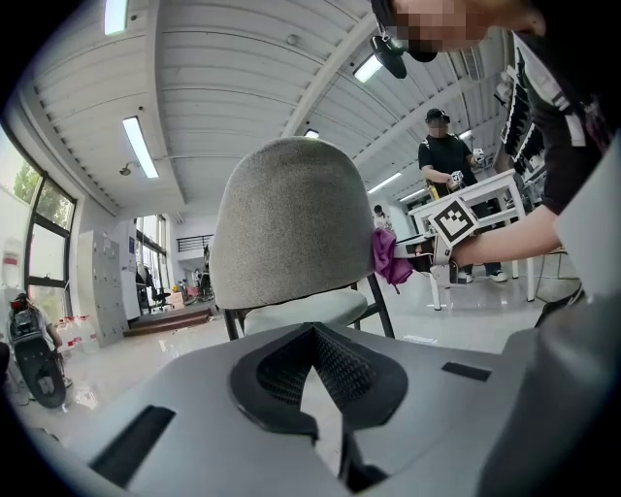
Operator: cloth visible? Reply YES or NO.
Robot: YES.
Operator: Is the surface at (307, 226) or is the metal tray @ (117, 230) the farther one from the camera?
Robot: I don't see the metal tray anywhere in the frame.
